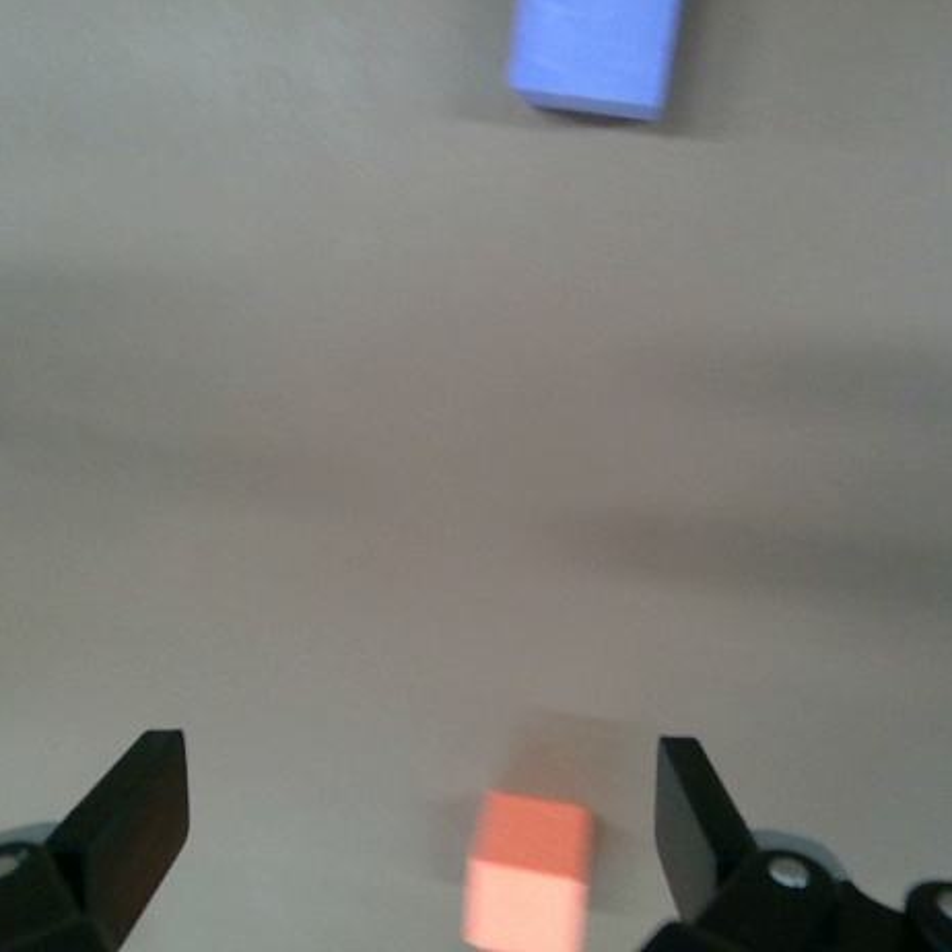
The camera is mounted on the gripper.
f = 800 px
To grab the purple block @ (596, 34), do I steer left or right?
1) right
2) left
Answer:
1
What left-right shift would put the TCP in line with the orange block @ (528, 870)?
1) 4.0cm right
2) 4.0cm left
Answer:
1
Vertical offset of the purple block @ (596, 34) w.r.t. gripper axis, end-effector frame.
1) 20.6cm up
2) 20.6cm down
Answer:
1
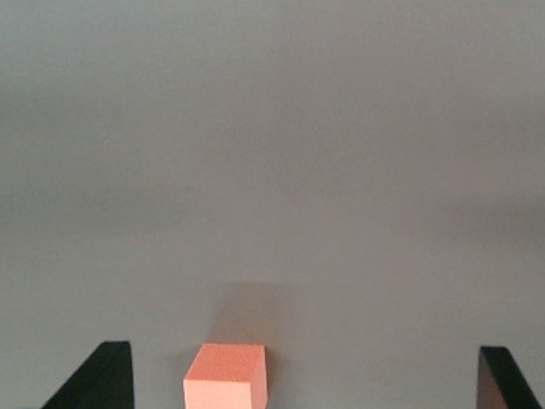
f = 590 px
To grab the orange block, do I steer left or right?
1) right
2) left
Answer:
2
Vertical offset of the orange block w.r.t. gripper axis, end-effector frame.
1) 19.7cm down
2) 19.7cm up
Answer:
1
